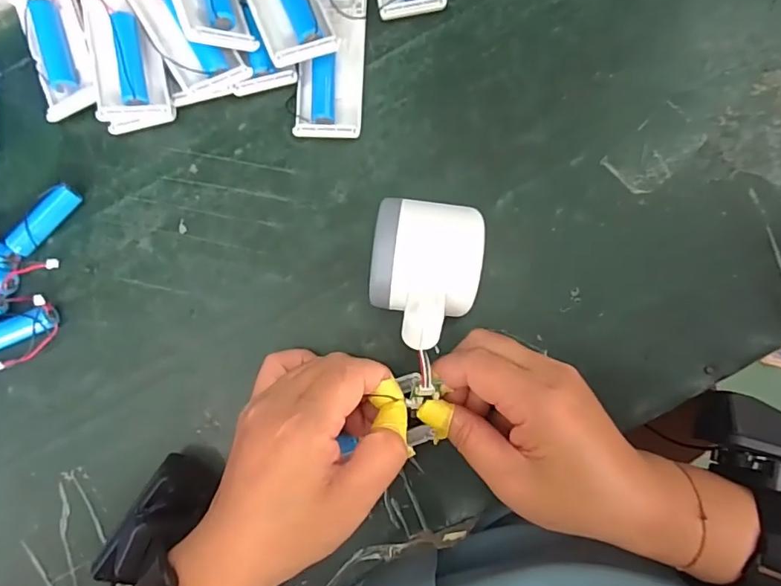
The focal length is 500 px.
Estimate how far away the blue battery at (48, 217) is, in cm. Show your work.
Opposite edges: (11, 252), (73, 190)
Actual size ≈ 5.2 cm
Size in the image = √((73 - 11)² + (252 - 190)²) = 88 px
Distance = focal length · actual size / size in the image = 500 · 5.2 / 88 = 29.5 cm
